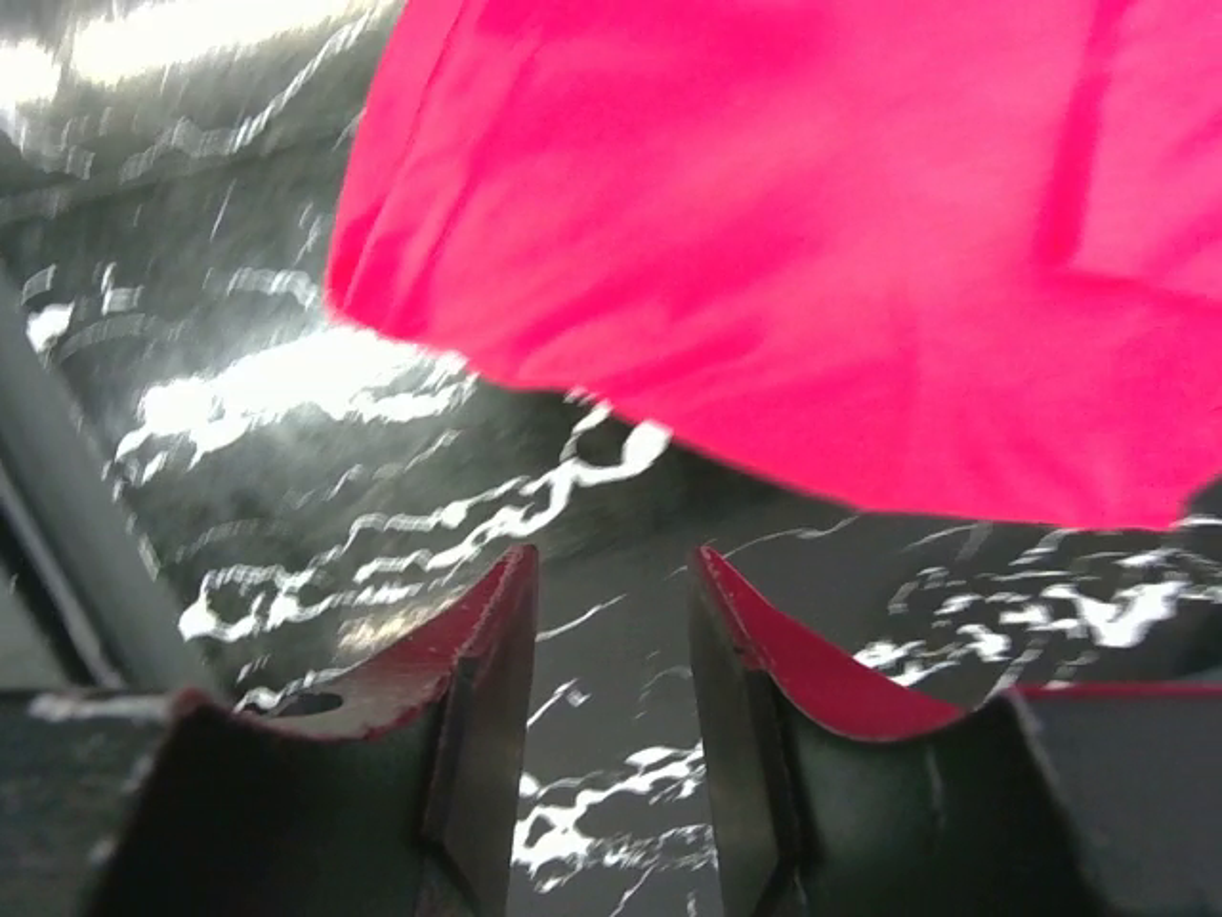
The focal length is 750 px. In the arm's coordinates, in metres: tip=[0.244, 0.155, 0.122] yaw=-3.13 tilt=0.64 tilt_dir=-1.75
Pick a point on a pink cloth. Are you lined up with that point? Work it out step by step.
Pink cloth: pixel (888, 247)
Spot straight below the gripper: (566, 444)
Error right in the image: about 0.110 m
Error up in the image: about 0.066 m
Image right, in the arm's axes = (cos(yaw), sin(yaw)) = (cos(-3.13), sin(-3.13)) = (-1.000, -0.012)
Image up, in the arm's axes = (-sin(yaw), cos(yaw)) = (0.012, -1.000)
Move = error right * image right + error up * image up = 0.110 * (-1.000, -0.012) + 0.066 * (0.012, -1.000) = (-0.109, -0.067) m
New position = tip + move = (0.244, 0.155) + (-0.109, -0.067) = (0.135, 0.088) m
Distance to move = sqrt((-0.109)^2 + (-0.067)^2) = 0.128 m
Lined up (within 0.02 m)? 0.128 >= 0.02, so no
